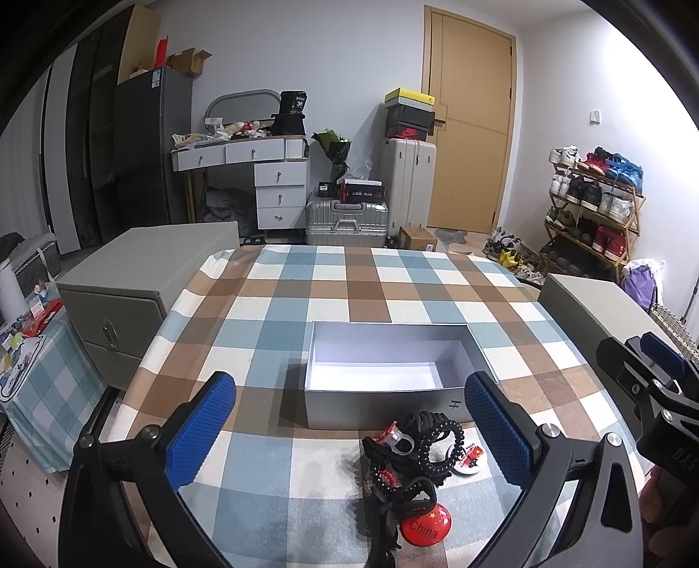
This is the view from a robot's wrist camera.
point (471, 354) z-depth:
11 inches
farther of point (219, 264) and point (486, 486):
Point (219, 264)
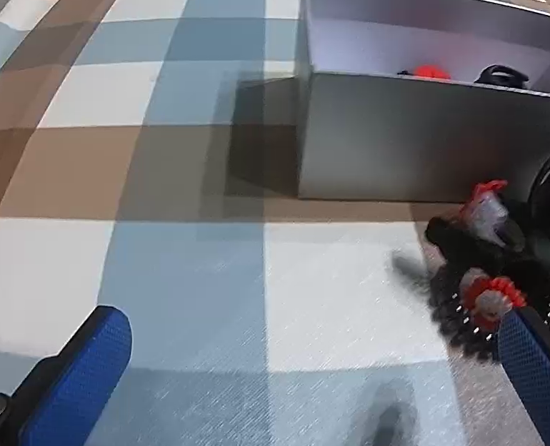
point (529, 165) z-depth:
7 inches
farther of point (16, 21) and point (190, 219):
Point (16, 21)
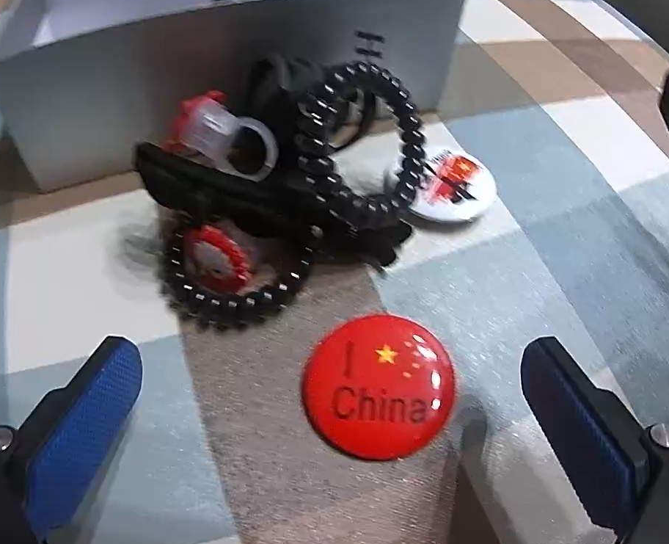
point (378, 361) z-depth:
5 inches
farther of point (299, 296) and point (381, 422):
Point (299, 296)
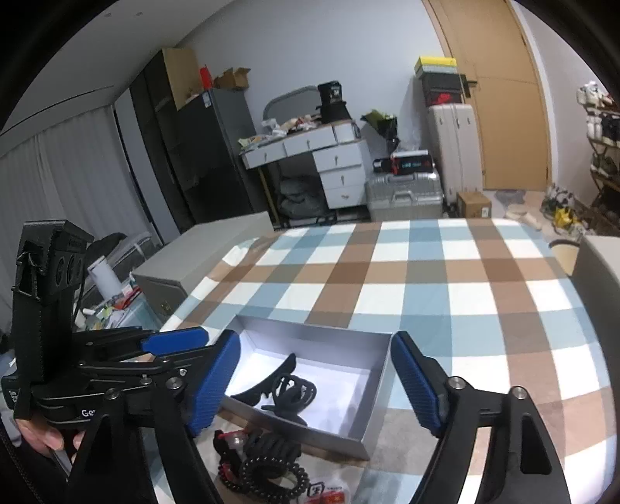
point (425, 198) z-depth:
50 inches
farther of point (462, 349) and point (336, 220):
Point (336, 220)
